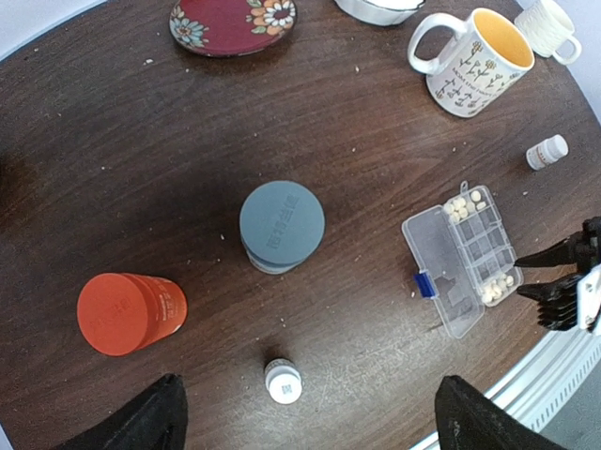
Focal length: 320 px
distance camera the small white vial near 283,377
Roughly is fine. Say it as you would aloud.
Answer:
Twenty-three centimetres.
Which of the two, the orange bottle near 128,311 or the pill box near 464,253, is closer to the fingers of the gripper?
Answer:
The orange bottle.
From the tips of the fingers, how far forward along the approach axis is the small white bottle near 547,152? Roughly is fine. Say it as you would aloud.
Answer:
Twenty-eight centimetres.
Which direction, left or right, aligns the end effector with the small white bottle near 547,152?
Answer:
Right.
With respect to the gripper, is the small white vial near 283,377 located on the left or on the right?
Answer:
Left.
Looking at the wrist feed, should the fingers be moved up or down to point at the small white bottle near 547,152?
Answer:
Up.
